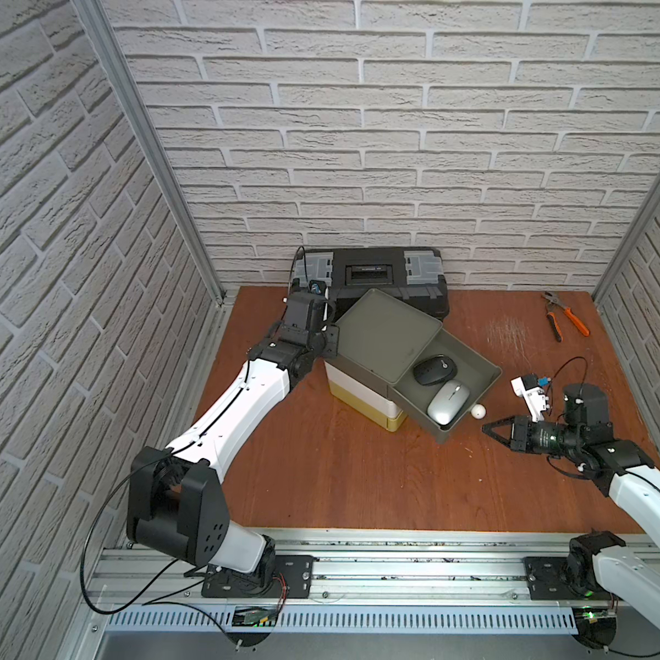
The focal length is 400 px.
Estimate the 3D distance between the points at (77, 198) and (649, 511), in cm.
101.0
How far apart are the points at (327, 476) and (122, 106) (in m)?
0.883
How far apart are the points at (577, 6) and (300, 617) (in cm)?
120.7
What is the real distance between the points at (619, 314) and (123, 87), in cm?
134.2
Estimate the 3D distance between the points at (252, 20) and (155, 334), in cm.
68.2
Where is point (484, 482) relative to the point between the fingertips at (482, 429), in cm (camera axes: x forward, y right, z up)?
8.9, 2.5, -13.6
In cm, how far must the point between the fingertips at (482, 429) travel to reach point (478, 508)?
18.7
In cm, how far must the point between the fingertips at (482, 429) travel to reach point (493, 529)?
21.6
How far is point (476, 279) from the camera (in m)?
1.227
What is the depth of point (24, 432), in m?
0.601
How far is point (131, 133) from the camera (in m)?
0.853
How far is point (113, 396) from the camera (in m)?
0.794
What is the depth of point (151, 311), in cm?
92.4
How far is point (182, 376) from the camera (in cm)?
108.3
